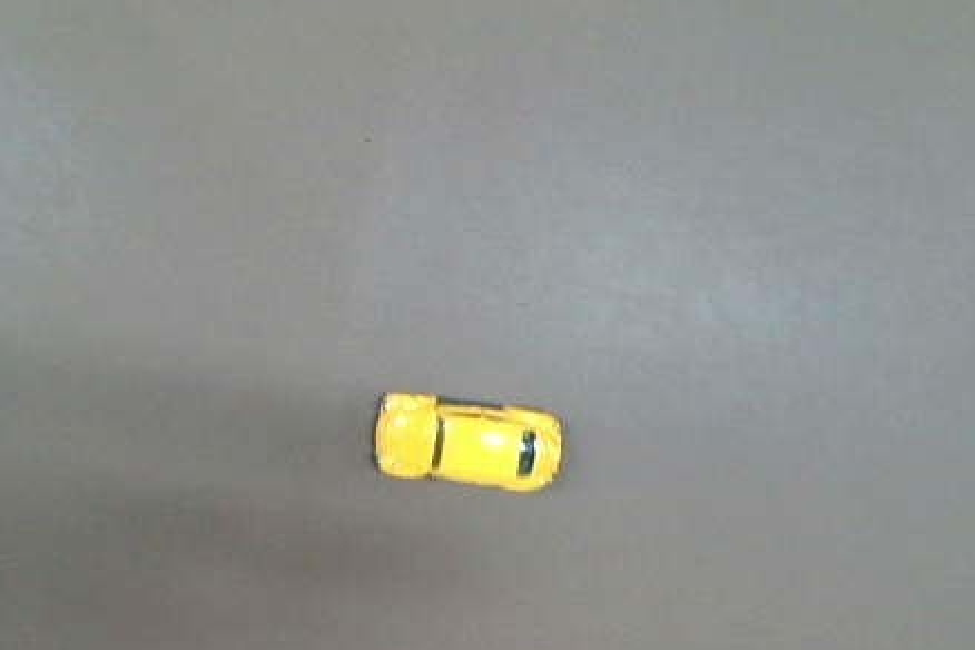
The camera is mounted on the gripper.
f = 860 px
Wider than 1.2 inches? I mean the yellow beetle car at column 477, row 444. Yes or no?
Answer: Yes.
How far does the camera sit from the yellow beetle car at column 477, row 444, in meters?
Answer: 0.468 meters.
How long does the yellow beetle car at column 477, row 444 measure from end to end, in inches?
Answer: Probably 4.1 inches.
